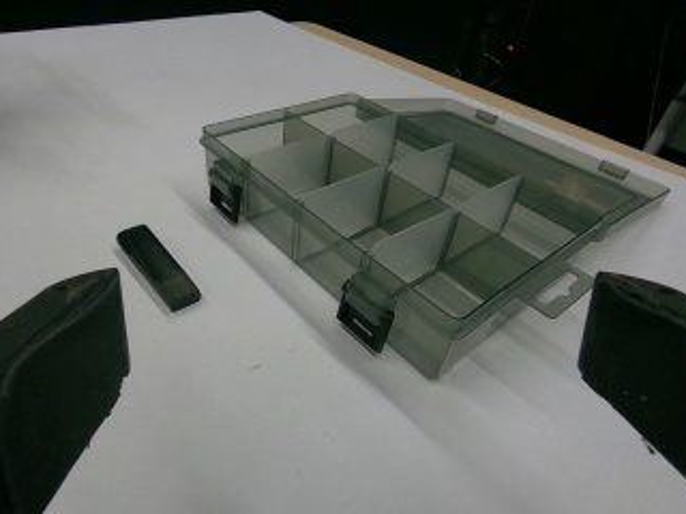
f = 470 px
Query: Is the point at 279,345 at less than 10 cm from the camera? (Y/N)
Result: N
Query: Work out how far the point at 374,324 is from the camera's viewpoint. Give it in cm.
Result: 20.3
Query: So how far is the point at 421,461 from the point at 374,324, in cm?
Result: 5.7
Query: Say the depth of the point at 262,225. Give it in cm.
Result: 26.5
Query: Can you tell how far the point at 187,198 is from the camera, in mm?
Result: 291
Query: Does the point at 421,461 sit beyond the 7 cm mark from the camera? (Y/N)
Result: Y
